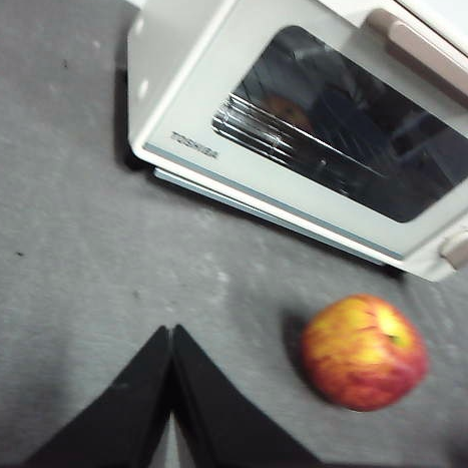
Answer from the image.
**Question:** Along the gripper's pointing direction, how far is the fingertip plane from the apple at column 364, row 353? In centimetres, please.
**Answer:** ~13.3 centimetres.

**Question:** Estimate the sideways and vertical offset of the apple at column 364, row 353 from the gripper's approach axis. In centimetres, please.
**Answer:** Right by 11.8 centimetres, down by 10.1 centimetres.

